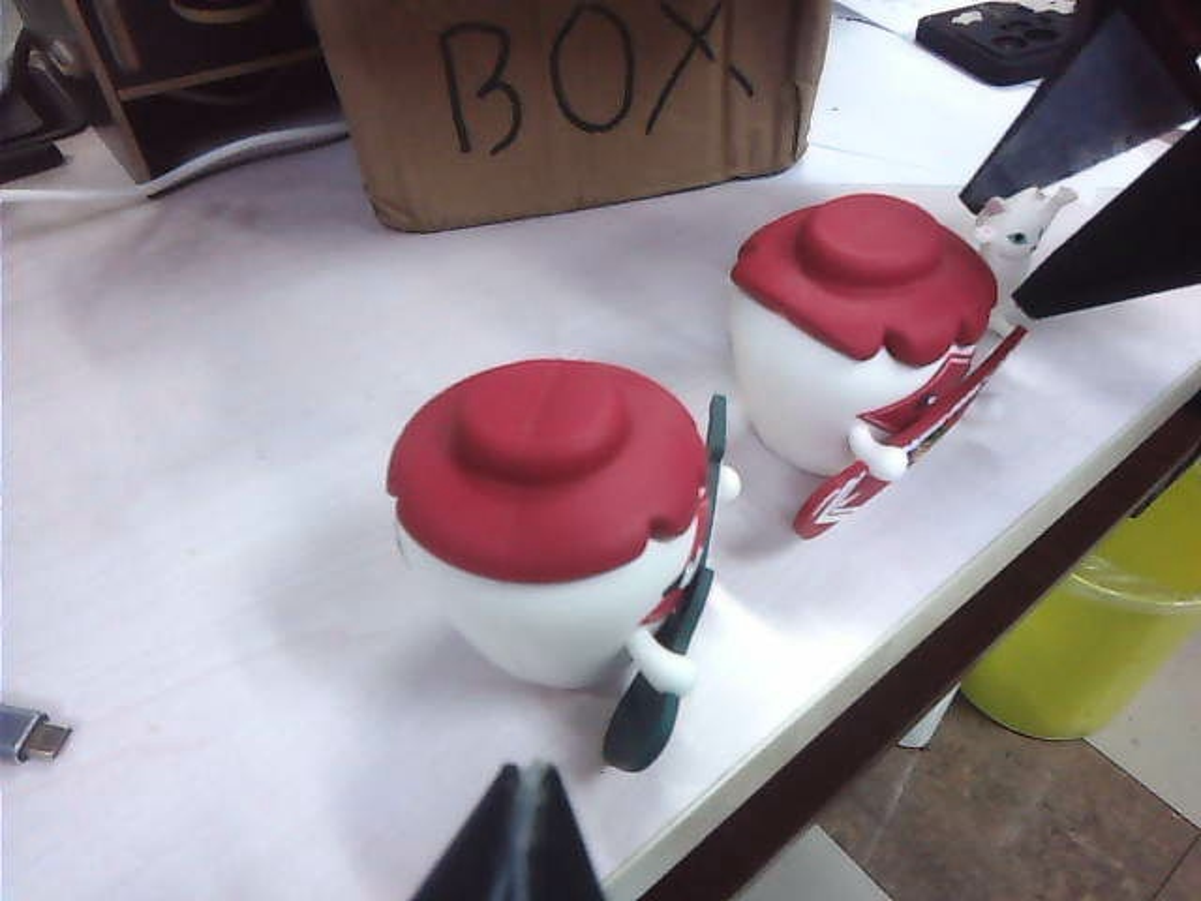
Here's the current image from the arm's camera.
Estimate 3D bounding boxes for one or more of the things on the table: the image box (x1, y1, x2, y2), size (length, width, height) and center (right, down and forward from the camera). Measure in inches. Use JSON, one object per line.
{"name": "red and white figurine", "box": [388, 360, 715, 695], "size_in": [2.5, 2.0, 3.0], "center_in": [-0.4, 0.9, 7.5]}

